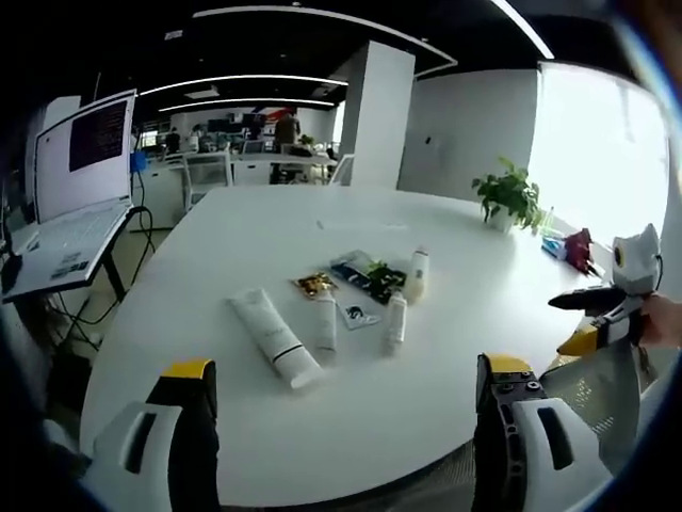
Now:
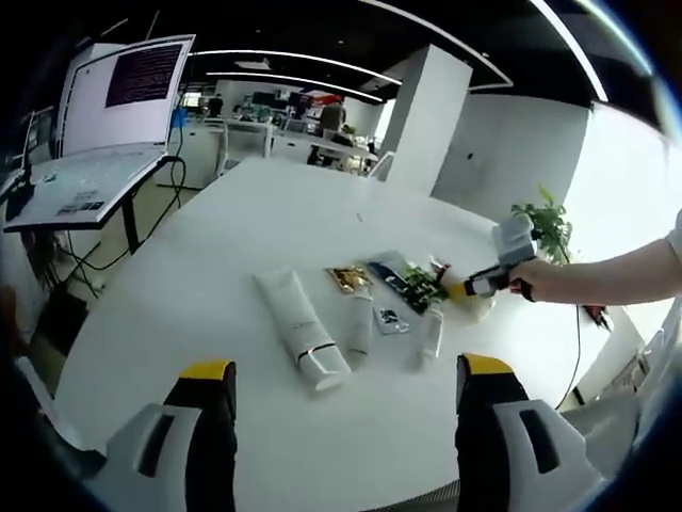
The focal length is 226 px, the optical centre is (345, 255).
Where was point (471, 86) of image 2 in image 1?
[417, 73]
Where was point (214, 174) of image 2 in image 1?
[183, 210]
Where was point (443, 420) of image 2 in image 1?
[419, 398]
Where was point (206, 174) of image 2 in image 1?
[175, 211]
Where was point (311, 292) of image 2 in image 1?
[280, 304]
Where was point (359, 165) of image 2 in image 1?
[321, 173]
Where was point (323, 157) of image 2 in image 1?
[285, 172]
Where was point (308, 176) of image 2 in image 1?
[269, 195]
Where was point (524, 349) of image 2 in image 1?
[504, 316]
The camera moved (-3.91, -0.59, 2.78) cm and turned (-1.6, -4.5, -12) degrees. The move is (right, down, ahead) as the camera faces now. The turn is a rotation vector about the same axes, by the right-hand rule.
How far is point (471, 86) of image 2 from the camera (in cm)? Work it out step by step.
Match in image 1: (417, 73)
Lens distortion: too large to triangulate
Estimated depth ≈ 268.6 cm
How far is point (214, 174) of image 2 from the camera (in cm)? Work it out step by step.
Match in image 1: (183, 210)
Lens distortion: too large to triangulate
Estimated depth ≈ 212.9 cm
